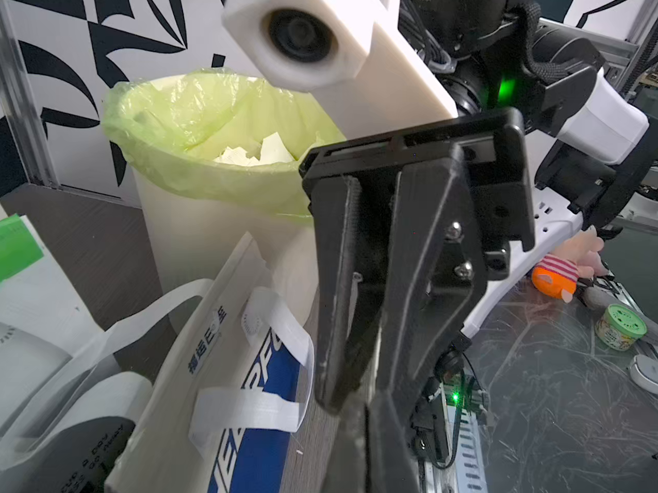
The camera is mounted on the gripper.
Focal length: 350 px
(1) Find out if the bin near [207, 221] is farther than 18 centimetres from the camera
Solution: Yes.
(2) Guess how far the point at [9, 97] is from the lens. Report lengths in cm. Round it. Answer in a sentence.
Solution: From where the picture was taken, the point at [9, 97] is about 67 centimetres away.
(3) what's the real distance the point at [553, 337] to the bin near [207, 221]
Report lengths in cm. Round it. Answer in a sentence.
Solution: The vector from the point at [553, 337] to the bin near [207, 221] has a length of 63 centimetres.
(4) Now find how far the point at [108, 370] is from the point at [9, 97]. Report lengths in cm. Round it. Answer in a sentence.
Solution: The 3D distance between the point at [9, 97] and the point at [108, 370] comes to 61 centimetres.
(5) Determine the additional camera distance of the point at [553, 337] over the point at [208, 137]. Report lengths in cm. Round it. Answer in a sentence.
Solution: The front-to-back separation from the point at [208, 137] back to the point at [553, 337] is 12 centimetres.
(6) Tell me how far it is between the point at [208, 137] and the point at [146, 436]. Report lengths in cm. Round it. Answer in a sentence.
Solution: The actual distance between the point at [208, 137] and the point at [146, 436] is close to 40 centimetres.
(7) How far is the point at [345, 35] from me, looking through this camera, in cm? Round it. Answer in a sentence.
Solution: Measured from the camera, the point at [345, 35] is 10 centimetres away.
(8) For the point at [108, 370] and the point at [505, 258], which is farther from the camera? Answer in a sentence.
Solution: Of the point at [108, 370] and the point at [505, 258], the one with the larger depth is the point at [108, 370].
